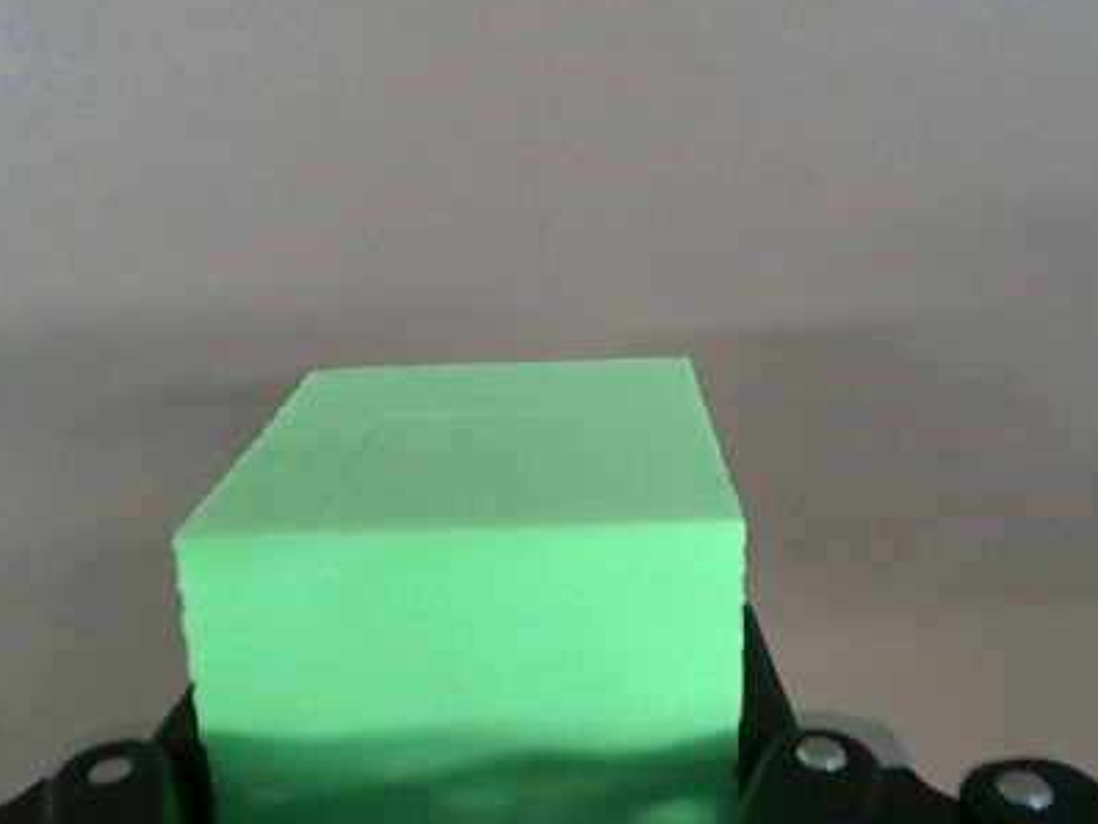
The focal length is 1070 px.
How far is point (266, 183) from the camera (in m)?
0.266
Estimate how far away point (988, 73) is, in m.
0.256
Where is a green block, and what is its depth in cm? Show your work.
Position in the image: (466, 576)
Opposite edges: (186, 637), (739, 637)
Span in the image = 739 - 186 = 553 px
Real span ~ 6.0 cm
Distance = focal length * real span / span in the image = 1070 * 6.0 / 553 = 11.6 cm
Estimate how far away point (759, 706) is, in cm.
12.5
